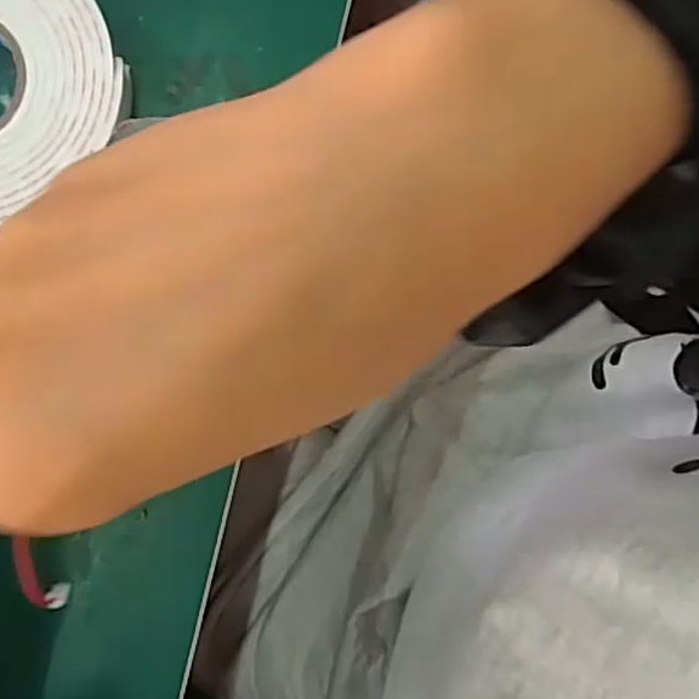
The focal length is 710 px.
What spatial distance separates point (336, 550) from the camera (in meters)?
0.385

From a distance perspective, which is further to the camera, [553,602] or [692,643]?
[553,602]

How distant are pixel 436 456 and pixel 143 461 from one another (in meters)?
0.271

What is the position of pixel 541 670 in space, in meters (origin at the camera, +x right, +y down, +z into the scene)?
(0.045, 0.078, 0.199)

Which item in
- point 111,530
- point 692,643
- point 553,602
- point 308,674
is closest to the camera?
point 692,643

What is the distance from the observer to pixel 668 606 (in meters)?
0.175

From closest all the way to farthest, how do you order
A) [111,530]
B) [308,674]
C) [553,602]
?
[553,602]
[111,530]
[308,674]

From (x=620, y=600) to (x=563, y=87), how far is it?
0.127 m

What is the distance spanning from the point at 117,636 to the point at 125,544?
0.099 feet

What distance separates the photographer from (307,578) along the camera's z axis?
386mm

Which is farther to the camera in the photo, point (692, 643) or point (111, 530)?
point (111, 530)

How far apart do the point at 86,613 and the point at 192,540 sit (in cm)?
4.2

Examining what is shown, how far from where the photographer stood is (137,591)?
234mm

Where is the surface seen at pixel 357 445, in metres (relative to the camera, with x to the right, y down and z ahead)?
(0.000, 0.049, 0.395)

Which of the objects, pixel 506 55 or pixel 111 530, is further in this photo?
pixel 111 530

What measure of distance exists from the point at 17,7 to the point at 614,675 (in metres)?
0.242

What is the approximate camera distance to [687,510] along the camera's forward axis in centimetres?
18.4

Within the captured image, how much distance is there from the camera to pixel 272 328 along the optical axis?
0.099 metres

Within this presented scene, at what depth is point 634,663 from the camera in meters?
0.182

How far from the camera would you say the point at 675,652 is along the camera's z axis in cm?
17.6

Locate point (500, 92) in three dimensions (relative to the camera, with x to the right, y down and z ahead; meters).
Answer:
(0.021, -0.038, 0.104)

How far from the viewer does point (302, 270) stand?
0.326 ft

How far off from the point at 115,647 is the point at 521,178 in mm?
203
